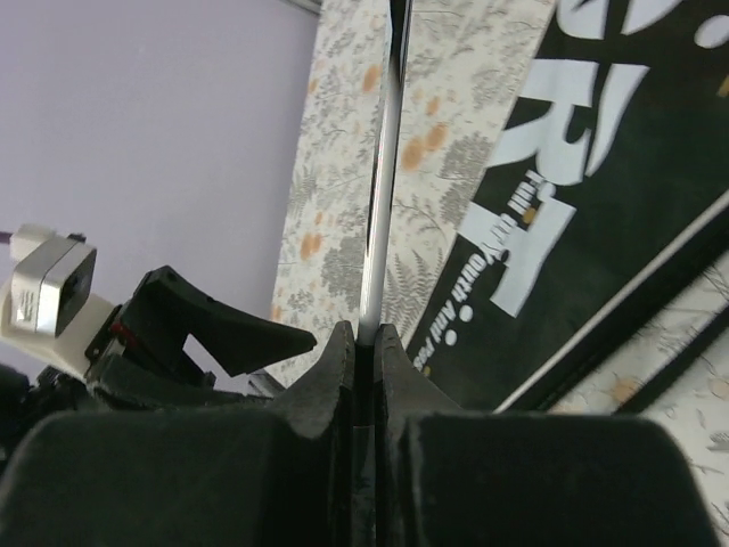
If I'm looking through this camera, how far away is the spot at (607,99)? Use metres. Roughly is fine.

Approximately 0.28 m.

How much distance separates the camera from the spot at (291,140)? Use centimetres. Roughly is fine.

Approximately 86 cm.

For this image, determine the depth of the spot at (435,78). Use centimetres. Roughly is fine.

Approximately 47 cm.

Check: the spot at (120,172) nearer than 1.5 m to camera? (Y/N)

Y.

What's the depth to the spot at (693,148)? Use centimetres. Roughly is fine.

Approximately 23 cm.

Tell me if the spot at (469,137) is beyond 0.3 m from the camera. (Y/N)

Y.

